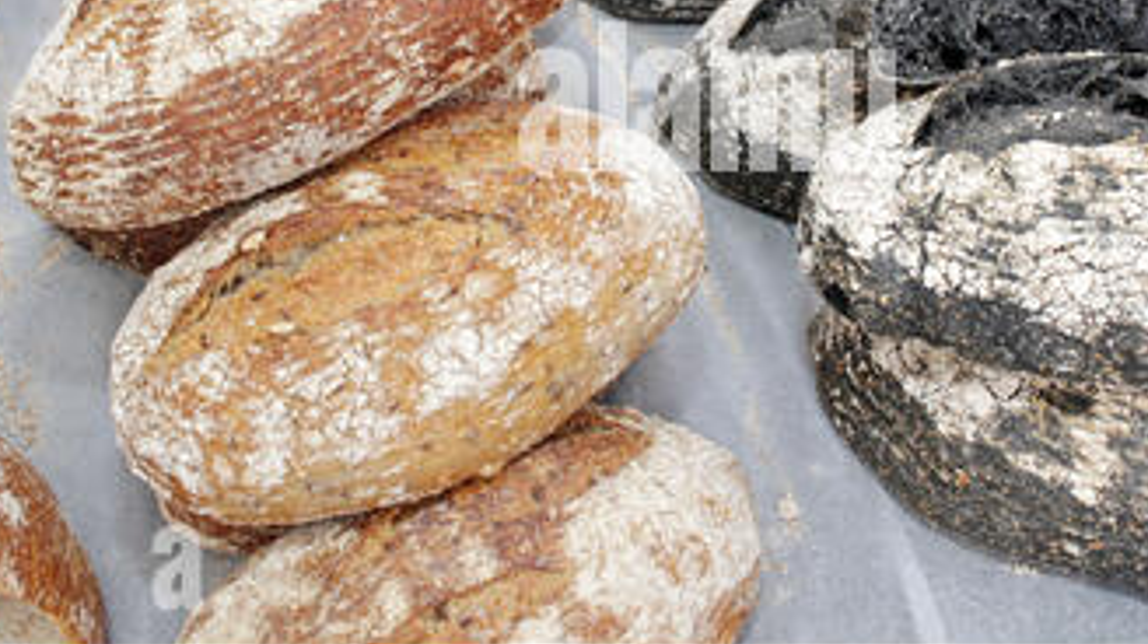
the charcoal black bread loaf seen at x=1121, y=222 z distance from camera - 900 millimetres.
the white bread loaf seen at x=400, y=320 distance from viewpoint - 894 millimetres.
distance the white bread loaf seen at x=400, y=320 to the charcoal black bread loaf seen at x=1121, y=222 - 308 millimetres.
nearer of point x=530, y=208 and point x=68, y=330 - Point x=530, y=208.
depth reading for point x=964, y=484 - 979 millimetres.
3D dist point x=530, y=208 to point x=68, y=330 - 308 millimetres.
